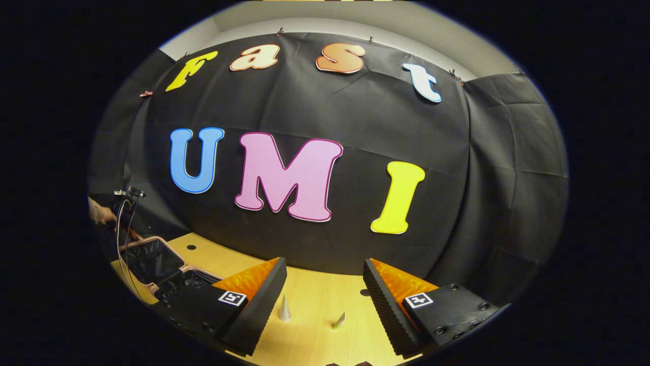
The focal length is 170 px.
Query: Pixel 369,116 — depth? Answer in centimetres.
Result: Its depth is about 52 centimetres.
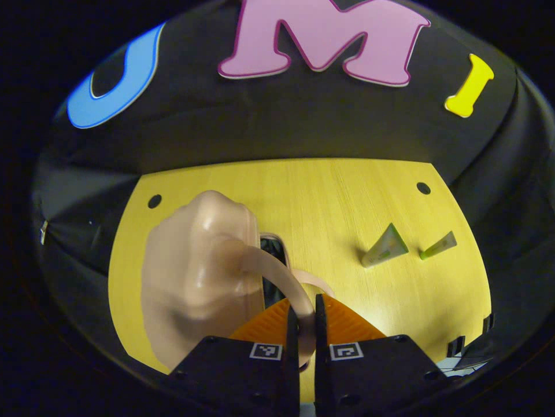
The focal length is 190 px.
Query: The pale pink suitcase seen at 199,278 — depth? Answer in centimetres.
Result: Its depth is about 14 centimetres.
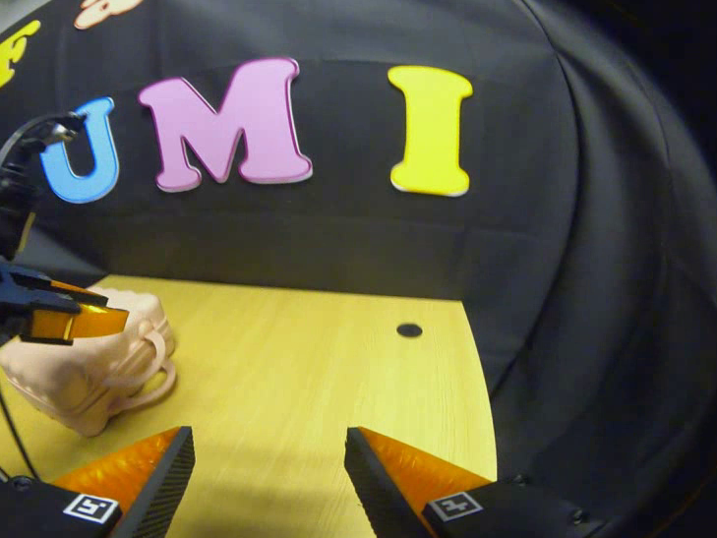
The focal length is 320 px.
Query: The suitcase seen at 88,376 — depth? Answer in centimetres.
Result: Its depth is about 30 centimetres.
